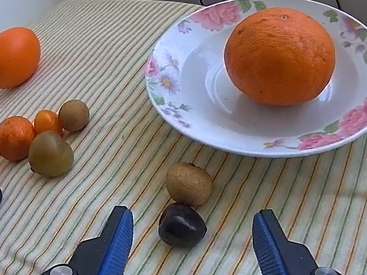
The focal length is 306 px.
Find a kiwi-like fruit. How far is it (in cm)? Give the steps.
Pixel: (189, 183)
Edges: (165, 176), (212, 192)
Size in the image = √((212 − 165)² + (192 − 176)²) = 50 px
Real size ≈ 2.7 cm
Depth = focal length × real size / size in the image = 306 × 2.7 / 50 = 16.5 cm
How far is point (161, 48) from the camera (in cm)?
23.1
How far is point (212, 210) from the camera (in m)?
0.174
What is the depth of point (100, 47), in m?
0.313
